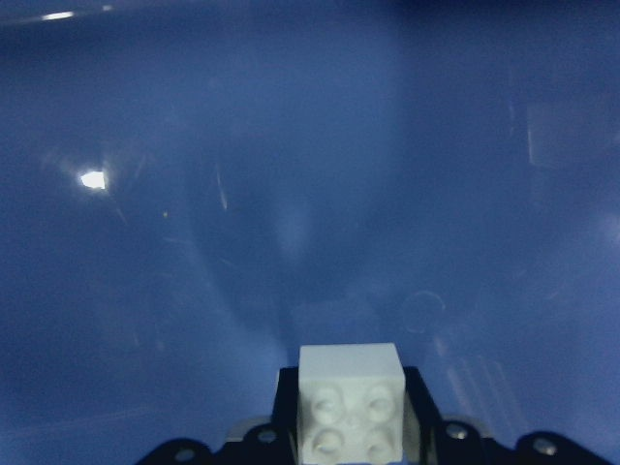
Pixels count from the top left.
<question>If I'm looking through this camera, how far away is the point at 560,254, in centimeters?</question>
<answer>16.6</answer>
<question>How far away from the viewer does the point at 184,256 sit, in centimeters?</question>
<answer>15.1</answer>
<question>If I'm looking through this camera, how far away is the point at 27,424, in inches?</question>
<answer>6.4</answer>
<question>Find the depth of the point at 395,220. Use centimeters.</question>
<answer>15.5</answer>
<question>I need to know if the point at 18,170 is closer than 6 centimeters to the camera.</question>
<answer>no</answer>
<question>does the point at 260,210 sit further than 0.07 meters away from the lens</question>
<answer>yes</answer>
